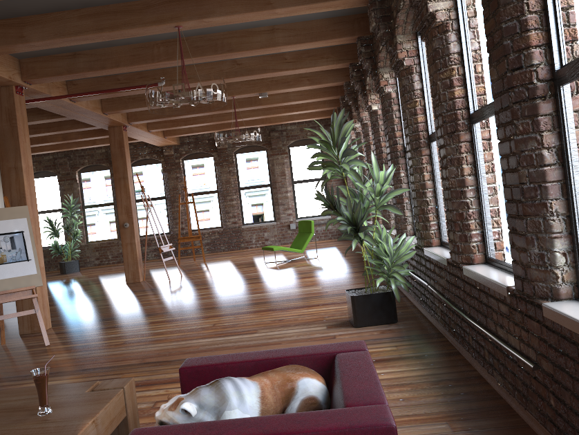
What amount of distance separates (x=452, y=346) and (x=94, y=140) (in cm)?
1202

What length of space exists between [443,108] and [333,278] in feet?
17.5

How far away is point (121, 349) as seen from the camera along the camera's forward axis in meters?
6.08

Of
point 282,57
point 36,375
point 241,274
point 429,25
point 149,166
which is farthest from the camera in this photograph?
point 149,166

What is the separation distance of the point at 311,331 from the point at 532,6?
3854mm

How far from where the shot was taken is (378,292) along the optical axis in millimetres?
5969

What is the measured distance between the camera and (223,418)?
2288 millimetres

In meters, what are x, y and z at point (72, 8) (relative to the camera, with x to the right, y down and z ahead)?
(-2.12, -2.05, 5.89)

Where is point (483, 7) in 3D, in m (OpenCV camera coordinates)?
(1.01, -1.09, 3.18)

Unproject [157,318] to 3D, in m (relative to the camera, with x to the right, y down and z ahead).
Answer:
(-1.64, 1.26, 7.63)

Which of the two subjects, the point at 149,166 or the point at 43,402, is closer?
the point at 43,402

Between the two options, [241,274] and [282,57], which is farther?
[241,274]

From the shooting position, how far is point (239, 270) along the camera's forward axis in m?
12.0

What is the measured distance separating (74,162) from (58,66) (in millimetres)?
9838

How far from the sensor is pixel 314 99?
38.4 ft

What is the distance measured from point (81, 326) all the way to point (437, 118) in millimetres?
5283

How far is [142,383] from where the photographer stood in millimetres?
4780

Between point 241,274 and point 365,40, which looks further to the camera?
point 241,274

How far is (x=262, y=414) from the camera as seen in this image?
2374 mm

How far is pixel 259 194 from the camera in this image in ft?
55.2

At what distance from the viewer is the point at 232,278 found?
1088 centimetres

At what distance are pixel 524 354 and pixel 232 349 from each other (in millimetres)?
2962

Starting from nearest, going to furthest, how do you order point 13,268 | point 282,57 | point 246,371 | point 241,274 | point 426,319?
point 246,371 < point 426,319 < point 13,268 < point 282,57 < point 241,274
